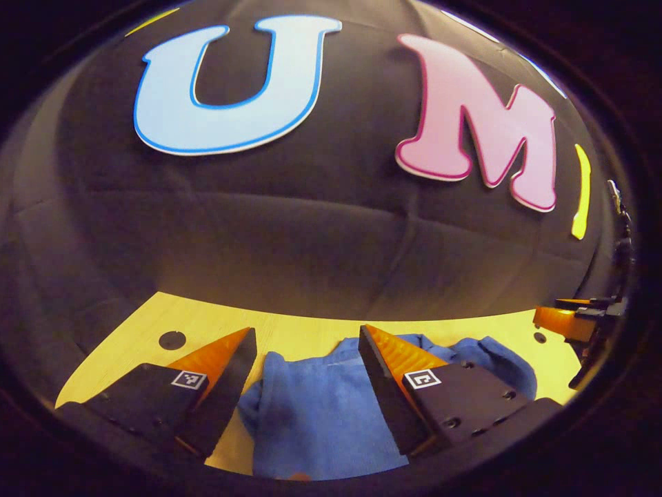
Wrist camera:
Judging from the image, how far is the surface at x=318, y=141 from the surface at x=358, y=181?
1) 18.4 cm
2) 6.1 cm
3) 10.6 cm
2
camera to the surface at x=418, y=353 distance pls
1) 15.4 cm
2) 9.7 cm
2
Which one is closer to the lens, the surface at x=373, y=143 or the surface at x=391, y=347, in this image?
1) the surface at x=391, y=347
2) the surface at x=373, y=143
1
